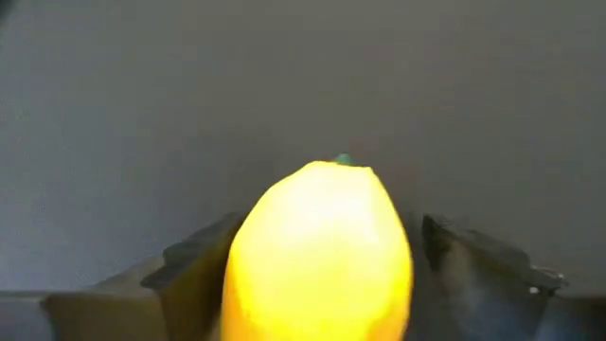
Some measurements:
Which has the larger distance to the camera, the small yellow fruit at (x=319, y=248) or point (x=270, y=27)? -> Point (x=270, y=27).
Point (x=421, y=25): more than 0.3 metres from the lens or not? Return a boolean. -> False
